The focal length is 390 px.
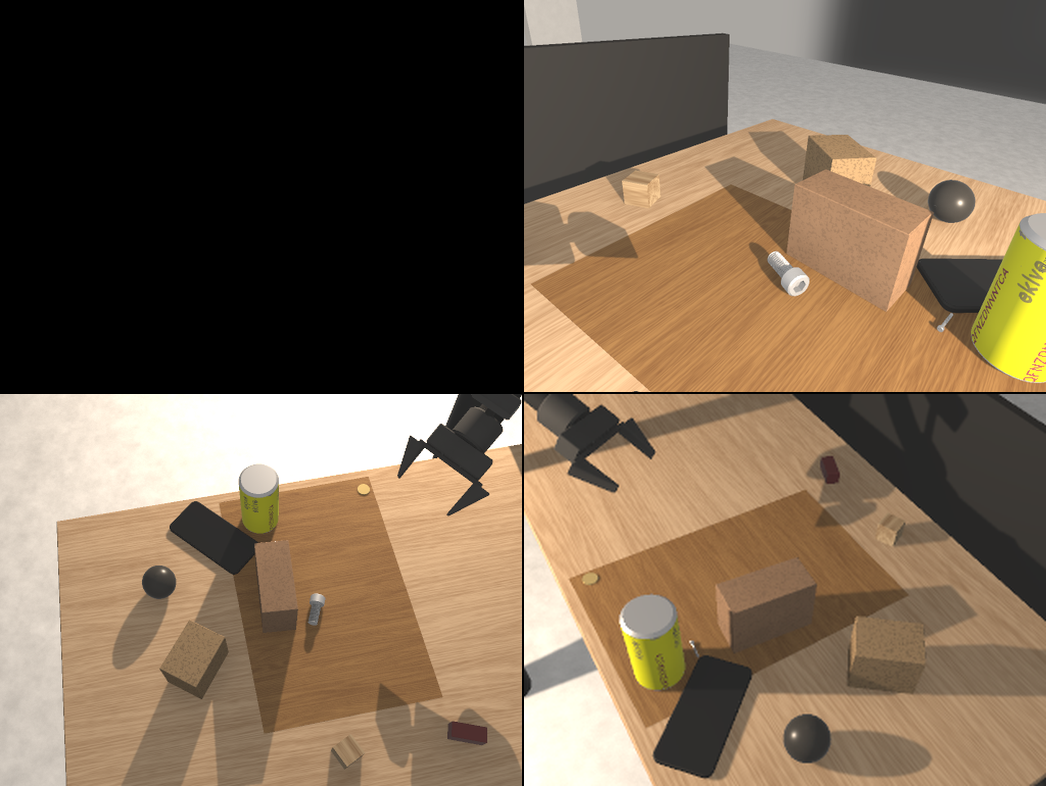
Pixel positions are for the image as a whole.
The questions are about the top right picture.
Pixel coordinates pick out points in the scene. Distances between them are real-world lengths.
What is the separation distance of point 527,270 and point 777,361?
26.0 cm

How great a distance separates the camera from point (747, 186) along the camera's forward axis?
0.57 m

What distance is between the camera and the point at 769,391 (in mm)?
286

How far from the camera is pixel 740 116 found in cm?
281.1

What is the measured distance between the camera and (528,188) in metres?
0.61

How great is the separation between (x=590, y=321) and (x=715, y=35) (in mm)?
689

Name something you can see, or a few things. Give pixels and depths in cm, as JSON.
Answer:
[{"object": "can", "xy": [1043, 295], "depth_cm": 28.1}, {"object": "ball", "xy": [951, 201], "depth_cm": 49.7}, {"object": "box", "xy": [857, 236], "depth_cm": 36.3}, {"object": "bolt", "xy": [789, 275], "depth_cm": 36.9}]

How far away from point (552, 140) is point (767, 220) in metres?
0.40

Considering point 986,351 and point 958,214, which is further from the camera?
point 958,214

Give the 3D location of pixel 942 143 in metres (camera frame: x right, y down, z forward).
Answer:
(1.063, -0.351, 2.675)

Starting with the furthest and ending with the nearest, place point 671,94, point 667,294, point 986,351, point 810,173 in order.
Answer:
point 671,94
point 810,173
point 667,294
point 986,351

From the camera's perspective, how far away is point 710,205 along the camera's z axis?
1.668ft

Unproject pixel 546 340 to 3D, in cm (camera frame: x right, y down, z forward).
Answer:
(-19.2, 11.6, 30.2)

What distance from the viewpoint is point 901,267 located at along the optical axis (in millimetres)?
348

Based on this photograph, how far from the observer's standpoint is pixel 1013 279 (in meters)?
0.30

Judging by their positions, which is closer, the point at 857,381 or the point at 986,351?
the point at 857,381

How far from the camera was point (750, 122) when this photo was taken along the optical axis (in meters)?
2.73

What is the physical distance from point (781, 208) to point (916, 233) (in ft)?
0.70
